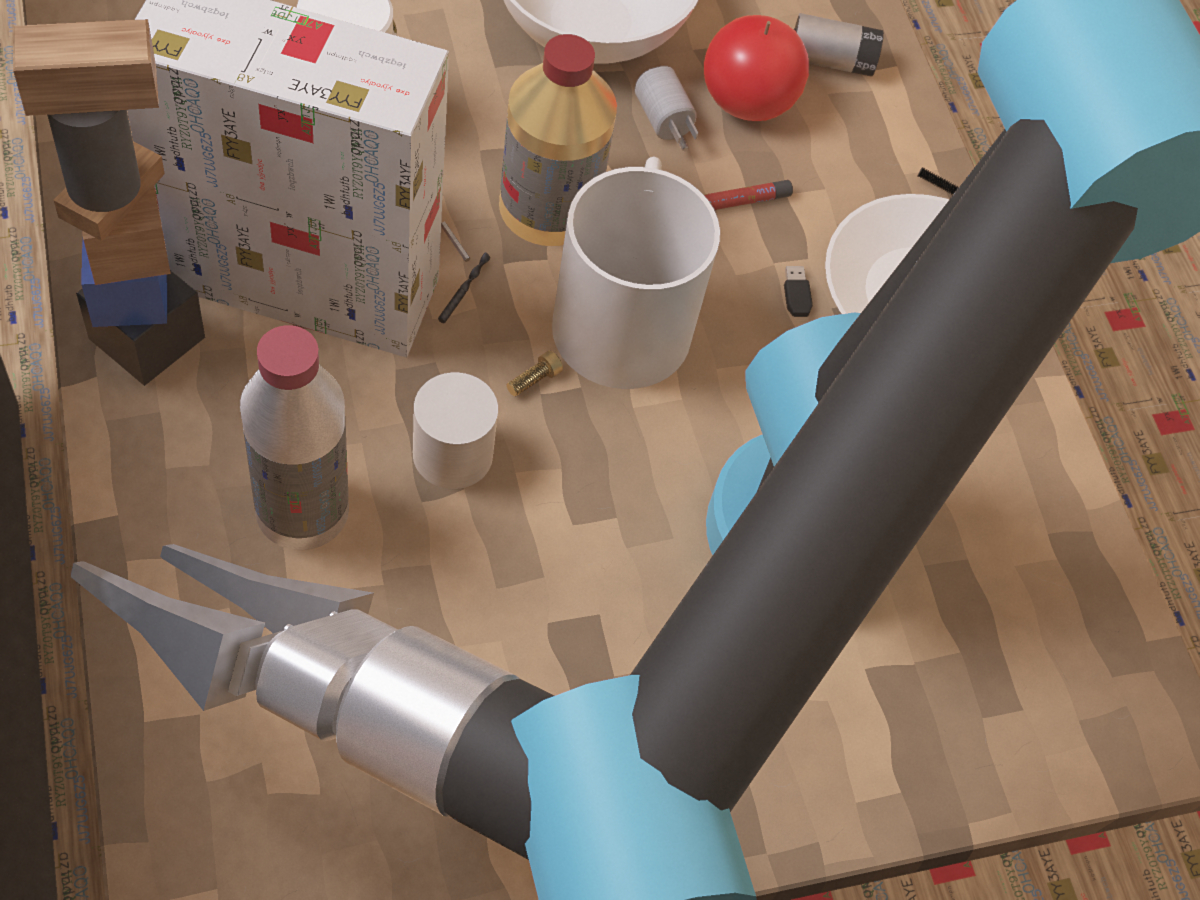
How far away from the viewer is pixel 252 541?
0.94 meters

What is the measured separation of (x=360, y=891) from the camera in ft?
2.79

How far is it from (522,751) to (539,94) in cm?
45.6

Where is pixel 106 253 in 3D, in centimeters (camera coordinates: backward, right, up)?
(-89.1, -26.7, 10.6)

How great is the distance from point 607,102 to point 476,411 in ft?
0.69

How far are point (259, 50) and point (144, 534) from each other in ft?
0.92

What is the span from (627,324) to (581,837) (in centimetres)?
39.3

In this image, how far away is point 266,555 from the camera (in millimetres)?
939

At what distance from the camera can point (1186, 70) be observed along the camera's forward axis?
0.65 m

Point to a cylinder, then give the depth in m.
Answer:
(97,158), 0.832 m

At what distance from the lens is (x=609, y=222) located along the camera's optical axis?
1.01 meters

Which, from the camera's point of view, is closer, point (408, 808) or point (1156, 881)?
point (408, 808)

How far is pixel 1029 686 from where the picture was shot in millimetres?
951

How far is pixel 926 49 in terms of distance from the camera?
2223 mm

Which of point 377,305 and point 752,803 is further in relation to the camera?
point 377,305

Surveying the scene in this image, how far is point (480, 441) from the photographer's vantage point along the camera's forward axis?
0.94 metres

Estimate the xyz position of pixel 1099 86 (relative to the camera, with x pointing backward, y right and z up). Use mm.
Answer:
(-648, 197, 143)

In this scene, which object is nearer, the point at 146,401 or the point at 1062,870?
the point at 146,401

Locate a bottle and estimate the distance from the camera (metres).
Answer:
(295, 442), 0.842 metres
